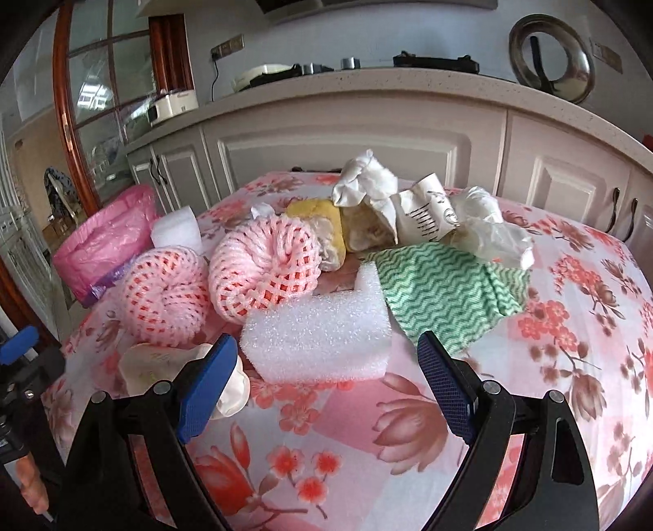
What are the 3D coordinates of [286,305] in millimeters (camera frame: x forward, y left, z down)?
(148, 25, 21)

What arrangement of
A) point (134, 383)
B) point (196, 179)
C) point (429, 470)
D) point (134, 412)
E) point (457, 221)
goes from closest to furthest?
point (134, 412)
point (429, 470)
point (134, 383)
point (457, 221)
point (196, 179)

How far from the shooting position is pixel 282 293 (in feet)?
0.522

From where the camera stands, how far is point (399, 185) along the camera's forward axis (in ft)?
1.307

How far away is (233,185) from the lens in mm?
672

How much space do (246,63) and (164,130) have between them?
653 millimetres

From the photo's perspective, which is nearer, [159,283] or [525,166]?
[159,283]

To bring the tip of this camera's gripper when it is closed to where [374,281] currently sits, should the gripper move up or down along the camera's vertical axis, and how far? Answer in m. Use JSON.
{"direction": "up", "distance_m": 0.029}

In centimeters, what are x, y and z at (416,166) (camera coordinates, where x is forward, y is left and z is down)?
(41.6, -16.0, -19.1)

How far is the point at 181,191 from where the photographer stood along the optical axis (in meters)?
0.825

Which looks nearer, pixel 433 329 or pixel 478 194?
pixel 433 329

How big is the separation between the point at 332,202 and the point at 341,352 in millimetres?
131

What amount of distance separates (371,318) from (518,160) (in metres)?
0.404

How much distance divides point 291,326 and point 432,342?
75 millimetres

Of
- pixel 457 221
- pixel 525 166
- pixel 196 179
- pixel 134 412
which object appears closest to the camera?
pixel 134 412

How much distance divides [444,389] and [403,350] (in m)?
0.089

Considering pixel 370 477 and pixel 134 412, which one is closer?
pixel 134 412

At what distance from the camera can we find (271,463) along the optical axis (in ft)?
0.382

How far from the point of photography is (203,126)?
567 mm

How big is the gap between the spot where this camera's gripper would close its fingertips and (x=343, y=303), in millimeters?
25

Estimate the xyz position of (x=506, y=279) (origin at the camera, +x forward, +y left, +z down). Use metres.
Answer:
(0.173, -0.149, 0.008)

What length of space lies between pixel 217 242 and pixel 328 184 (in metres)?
0.217

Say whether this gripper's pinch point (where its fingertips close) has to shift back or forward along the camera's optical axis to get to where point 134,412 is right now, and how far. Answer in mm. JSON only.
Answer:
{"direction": "back", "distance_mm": 75}

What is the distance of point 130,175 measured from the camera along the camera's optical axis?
107.8cm

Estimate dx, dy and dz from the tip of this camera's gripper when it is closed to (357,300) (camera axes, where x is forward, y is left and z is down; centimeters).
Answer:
(1.6, -1.6, -1.9)

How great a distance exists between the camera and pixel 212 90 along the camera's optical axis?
1.073 m

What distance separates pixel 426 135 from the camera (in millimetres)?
369
